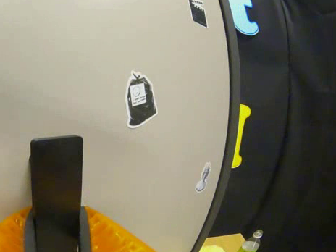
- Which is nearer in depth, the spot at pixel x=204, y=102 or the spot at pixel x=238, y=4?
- the spot at pixel x=204, y=102
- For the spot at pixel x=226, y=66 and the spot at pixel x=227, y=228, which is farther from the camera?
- the spot at pixel x=227, y=228
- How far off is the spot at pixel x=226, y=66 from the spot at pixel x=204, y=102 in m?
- 0.104 metres
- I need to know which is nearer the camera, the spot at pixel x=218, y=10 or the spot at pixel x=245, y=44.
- the spot at pixel x=218, y=10
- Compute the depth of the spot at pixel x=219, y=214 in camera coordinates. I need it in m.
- 1.107 metres
